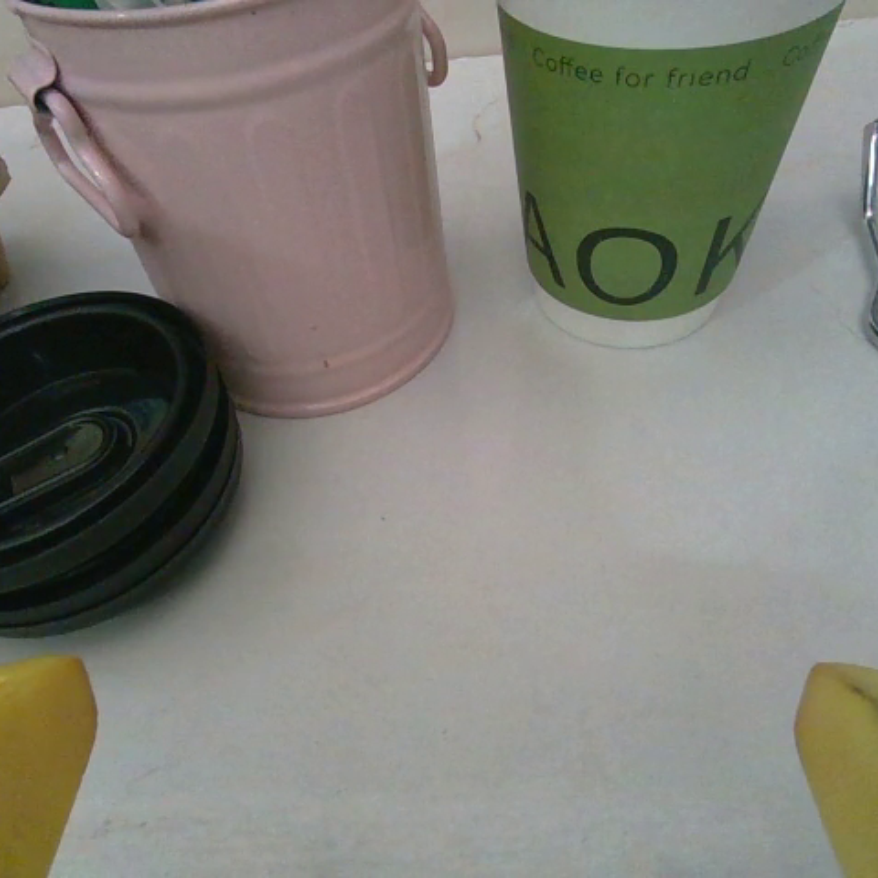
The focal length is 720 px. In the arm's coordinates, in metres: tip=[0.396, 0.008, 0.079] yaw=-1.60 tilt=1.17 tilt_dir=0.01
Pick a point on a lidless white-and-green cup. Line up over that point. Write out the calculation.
Lidless white-and-green cup: at (652, 202)
Where the gripper would land: (473, 818)
Gap right in the picture ~ 0.050 m
Gap up in the picture ~ 0.126 m
Picture right, in the arm's axes = (cos(yaw), sin(yaw)) = (cos(-1.60), sin(-1.60)) = (-0.029, -1.000)
Picture up, in the arm's axes = (-sin(yaw), cos(yaw)) = (1.000, -0.029)
Move = gap right * picture right + gap up * picture up = 0.050 * (-0.029, -1.000) + 0.126 * (1.000, -0.029) = (0.125, -0.054) m
Goal = tip + move = (0.396, 0.008) + (0.125, -0.054) = (0.521, -0.046) m
Distance to move = sqrt(0.125**2 + (-0.054)**2) = 0.136 m
Lined up before moving (within 0.02 m)? 0.136 >= 0.02, so no
